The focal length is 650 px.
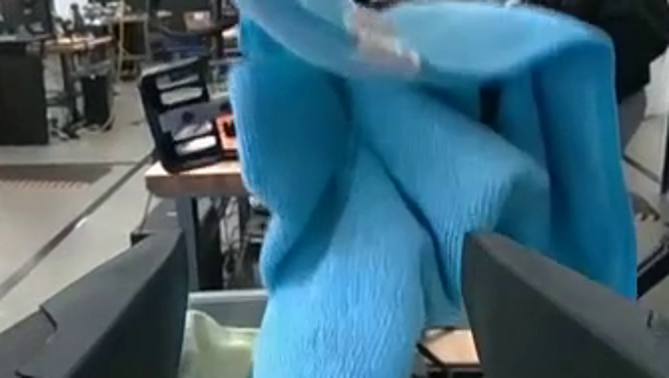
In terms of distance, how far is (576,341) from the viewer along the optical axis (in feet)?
0.257

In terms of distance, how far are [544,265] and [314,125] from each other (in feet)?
0.406

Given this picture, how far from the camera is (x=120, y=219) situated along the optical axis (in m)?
3.999

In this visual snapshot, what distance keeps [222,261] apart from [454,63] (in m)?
2.471

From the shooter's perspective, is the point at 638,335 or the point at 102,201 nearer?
the point at 638,335

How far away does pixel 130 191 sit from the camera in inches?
178.00

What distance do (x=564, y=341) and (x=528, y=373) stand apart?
0.035 feet

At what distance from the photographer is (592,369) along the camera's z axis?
7.6 centimetres

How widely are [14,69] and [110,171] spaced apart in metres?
1.436

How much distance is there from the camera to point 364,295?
0.202m

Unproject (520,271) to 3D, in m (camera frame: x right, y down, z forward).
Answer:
(0.025, 0.011, 0.091)

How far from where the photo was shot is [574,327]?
78 mm

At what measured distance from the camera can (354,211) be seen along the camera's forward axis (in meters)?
0.211

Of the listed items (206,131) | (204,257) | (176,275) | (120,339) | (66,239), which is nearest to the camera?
(120,339)

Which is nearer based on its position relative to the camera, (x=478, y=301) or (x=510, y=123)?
(x=478, y=301)

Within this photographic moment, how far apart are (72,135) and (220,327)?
228.33 inches

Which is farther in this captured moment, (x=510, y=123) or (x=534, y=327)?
(x=510, y=123)

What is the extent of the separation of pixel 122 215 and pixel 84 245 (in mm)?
470

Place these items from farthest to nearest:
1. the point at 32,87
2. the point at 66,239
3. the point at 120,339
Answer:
the point at 32,87
the point at 66,239
the point at 120,339

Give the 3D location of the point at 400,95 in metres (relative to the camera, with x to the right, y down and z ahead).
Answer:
(0.021, -0.030, 0.210)

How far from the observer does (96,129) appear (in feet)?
20.002

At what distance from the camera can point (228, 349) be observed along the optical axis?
0.634m

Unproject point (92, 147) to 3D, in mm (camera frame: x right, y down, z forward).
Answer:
(-2174, -374, 5624)
